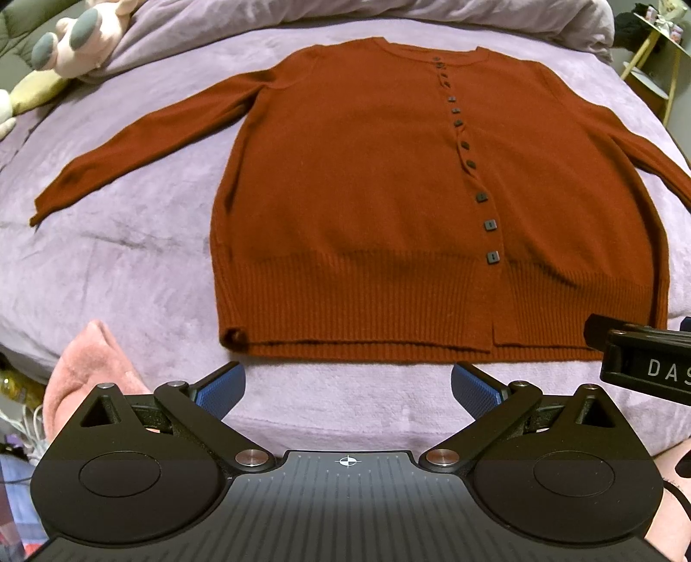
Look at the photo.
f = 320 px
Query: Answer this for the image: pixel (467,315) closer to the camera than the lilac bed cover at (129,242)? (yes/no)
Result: Yes
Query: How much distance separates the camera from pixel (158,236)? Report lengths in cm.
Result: Approx. 27.5 centimetres
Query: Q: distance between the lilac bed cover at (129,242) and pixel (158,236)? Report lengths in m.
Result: Approx. 0.039 metres
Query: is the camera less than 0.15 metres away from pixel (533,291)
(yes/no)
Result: No
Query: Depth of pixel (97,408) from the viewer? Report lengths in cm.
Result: Approx. 7.0 centimetres
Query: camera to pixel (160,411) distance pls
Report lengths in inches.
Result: Approx. 3.1 inches
